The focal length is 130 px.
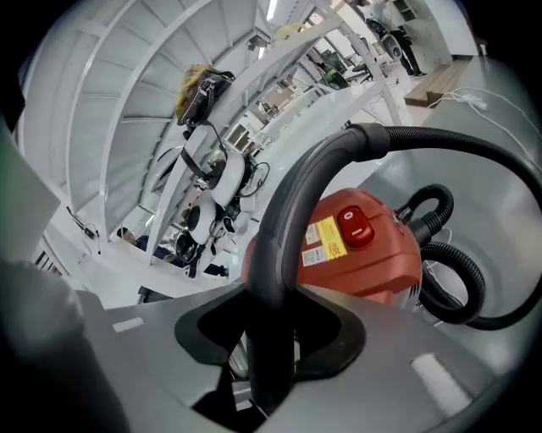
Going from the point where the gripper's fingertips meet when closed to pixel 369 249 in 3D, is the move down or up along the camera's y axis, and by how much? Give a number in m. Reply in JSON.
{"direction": "up", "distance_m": 0.020}

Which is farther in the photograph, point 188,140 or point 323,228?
point 188,140

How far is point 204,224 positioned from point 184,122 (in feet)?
1.83

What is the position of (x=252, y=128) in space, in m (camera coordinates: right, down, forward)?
(-0.705, -3.360, 4.173)

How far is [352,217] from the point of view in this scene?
144 mm

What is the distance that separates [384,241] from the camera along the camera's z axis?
0.11 metres

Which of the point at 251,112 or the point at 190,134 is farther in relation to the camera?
the point at 251,112

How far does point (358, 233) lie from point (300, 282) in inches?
3.57

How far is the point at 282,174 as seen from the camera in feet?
1.82

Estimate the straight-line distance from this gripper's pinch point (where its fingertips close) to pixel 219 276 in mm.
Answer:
1632

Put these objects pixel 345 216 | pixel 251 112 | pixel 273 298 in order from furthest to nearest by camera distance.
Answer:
pixel 251 112 → pixel 345 216 → pixel 273 298

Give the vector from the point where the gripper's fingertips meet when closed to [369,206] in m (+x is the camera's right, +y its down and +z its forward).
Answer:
(0.130, -0.068, 0.031)

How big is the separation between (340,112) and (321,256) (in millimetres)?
649

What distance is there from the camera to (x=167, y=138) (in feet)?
2.60

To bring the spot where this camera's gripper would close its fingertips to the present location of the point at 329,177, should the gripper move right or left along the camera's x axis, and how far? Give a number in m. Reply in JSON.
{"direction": "right", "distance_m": 0.060}

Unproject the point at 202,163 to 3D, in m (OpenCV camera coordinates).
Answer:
(-0.549, -0.440, 0.901)

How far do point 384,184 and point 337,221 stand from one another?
60.1 cm

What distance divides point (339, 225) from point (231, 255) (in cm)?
168.6

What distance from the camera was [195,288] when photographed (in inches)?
42.54

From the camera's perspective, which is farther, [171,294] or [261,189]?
[171,294]

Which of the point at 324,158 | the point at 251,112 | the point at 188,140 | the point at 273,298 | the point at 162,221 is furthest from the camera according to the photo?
the point at 251,112

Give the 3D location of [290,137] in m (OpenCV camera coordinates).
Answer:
(0.121, -0.513, 0.721)

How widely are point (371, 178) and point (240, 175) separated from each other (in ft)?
2.25

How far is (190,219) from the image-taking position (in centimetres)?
80.4

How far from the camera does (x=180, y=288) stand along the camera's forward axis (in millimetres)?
996

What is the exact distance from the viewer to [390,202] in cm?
44.1

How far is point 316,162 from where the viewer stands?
0.349ft
